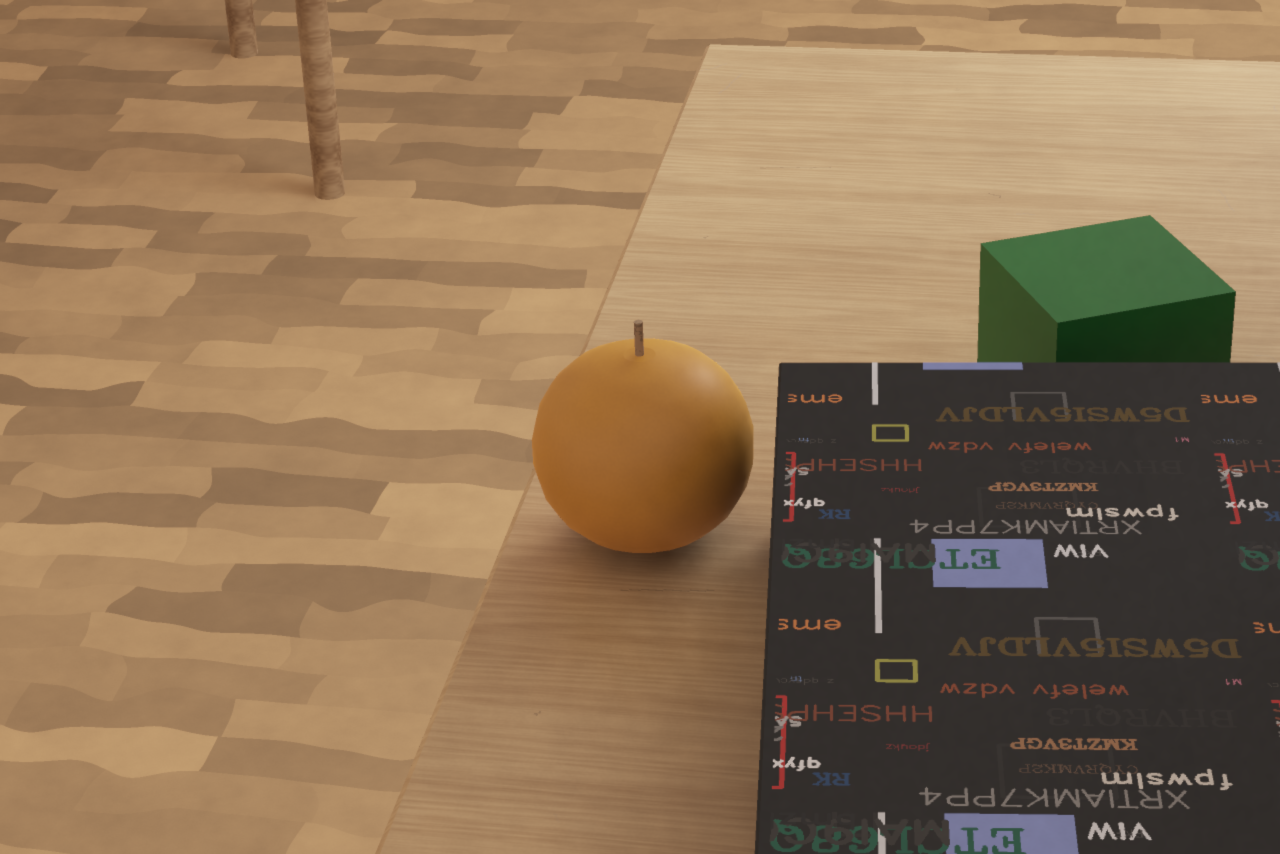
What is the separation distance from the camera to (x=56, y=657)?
6.105 ft

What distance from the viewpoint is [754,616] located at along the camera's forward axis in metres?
0.744

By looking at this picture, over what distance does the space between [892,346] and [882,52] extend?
0.254 meters

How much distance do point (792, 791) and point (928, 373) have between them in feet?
0.630

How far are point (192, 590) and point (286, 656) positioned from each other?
116mm

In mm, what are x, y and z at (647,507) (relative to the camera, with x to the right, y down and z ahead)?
(2, 22, 743)

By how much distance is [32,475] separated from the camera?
2079 mm

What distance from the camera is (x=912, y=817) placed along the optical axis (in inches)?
22.69

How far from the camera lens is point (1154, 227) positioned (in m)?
0.820

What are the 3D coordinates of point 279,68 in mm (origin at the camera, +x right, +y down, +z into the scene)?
(-368, -366, 2790)

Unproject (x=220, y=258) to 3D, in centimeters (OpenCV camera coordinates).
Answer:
(-36.9, -14.8, 240.2)

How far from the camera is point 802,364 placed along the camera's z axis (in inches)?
29.71

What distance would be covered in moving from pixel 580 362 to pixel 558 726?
4.39 inches

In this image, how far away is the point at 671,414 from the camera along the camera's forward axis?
741mm

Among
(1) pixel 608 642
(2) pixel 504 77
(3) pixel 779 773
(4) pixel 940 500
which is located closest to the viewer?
(3) pixel 779 773

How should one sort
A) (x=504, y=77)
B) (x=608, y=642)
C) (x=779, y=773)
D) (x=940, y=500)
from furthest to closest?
(x=504, y=77) > (x=608, y=642) > (x=940, y=500) > (x=779, y=773)

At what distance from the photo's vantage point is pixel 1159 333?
78.0 cm

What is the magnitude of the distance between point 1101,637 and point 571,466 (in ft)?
0.569

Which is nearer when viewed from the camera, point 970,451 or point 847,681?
point 847,681

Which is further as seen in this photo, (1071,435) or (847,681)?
(1071,435)

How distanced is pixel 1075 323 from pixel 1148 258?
46mm

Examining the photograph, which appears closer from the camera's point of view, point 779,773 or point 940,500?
point 779,773

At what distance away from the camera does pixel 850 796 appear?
58.4 cm
